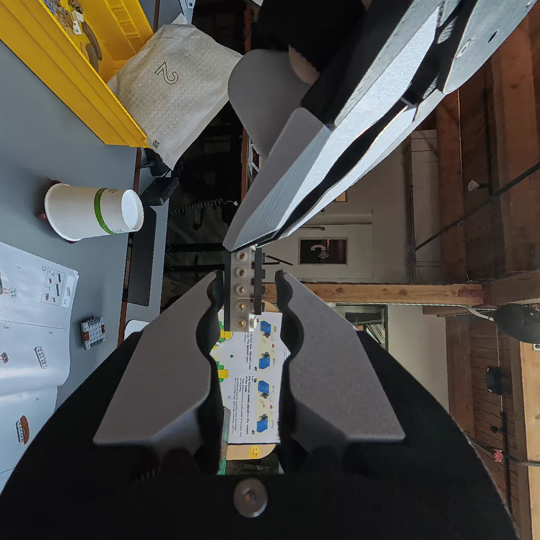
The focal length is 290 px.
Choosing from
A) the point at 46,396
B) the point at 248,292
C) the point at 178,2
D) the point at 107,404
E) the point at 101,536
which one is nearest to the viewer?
the point at 101,536

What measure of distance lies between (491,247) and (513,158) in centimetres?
103.6

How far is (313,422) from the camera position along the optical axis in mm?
65

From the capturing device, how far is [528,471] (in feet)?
8.123

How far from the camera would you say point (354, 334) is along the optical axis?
9.2 cm

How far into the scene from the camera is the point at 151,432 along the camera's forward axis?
59 millimetres

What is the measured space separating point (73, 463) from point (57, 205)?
467mm

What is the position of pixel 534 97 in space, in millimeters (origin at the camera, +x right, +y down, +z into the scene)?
(2630, -1677, 3204)

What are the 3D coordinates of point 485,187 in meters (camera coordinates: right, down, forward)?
(2.671, -0.980, 3.846)

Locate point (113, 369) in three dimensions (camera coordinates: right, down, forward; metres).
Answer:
(-0.044, 0.028, 0.076)

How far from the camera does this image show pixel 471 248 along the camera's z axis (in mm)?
4048

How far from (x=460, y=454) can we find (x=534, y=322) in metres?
3.121

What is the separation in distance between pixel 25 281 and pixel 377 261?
16.329ft

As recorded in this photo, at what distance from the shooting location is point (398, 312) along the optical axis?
4.136 metres

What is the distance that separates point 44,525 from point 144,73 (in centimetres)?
67.2

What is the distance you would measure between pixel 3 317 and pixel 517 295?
312.4cm

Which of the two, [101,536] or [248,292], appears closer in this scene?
[101,536]

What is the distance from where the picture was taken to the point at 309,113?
10.0 centimetres

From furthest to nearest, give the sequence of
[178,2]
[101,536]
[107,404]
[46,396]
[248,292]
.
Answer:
[178,2] > [46,396] > [248,292] > [107,404] > [101,536]

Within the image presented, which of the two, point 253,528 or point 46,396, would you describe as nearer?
point 253,528

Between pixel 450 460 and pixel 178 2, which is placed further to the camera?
pixel 178 2

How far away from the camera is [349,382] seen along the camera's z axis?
0.075m

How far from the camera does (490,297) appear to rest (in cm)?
272.9
